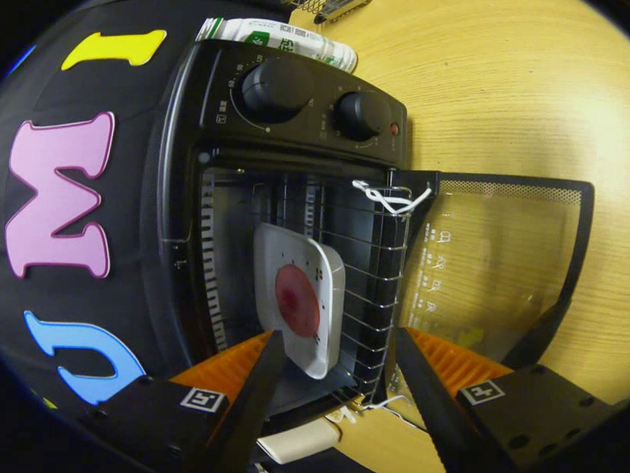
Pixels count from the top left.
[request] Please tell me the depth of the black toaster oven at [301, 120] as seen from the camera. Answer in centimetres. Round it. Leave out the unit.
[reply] 13
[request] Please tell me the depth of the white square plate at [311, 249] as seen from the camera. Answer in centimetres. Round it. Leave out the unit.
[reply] 19
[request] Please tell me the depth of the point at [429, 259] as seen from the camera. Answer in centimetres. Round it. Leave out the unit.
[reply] 21
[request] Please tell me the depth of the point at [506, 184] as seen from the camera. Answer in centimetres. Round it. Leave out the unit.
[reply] 14
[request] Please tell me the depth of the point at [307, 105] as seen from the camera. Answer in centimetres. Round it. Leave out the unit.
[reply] 13
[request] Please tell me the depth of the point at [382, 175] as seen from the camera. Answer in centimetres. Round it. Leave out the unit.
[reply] 18
